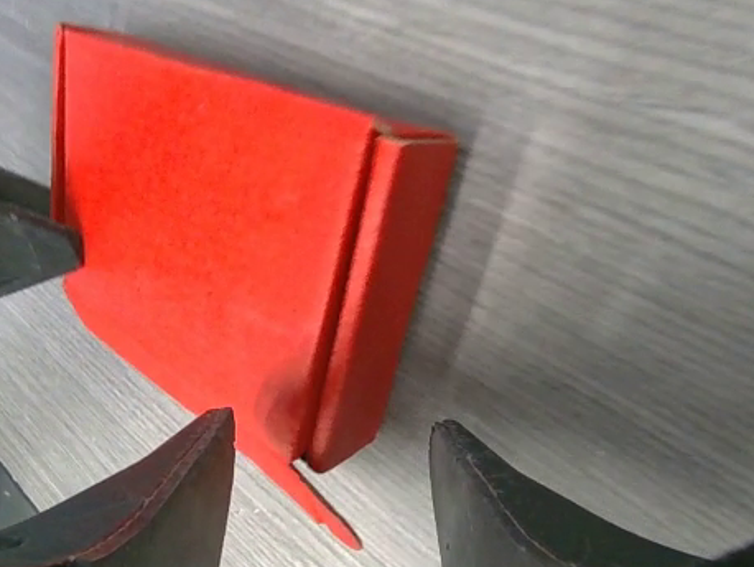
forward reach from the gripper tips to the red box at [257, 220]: 33 mm
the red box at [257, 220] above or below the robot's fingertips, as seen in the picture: Above
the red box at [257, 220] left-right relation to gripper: Left
